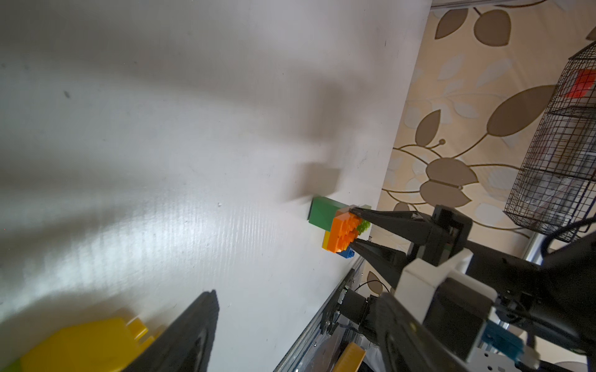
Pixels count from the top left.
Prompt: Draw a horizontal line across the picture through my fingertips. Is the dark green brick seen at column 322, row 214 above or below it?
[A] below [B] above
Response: B

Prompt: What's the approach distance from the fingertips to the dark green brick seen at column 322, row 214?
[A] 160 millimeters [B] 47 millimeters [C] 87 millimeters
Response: A

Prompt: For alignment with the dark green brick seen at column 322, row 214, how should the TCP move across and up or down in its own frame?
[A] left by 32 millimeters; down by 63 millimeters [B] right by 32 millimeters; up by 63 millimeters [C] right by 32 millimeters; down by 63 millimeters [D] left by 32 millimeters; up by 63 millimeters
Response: C

